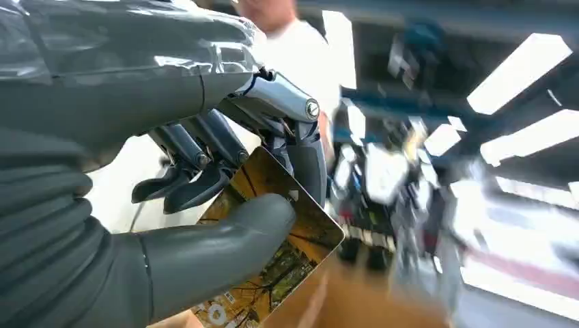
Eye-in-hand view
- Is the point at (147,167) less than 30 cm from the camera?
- no
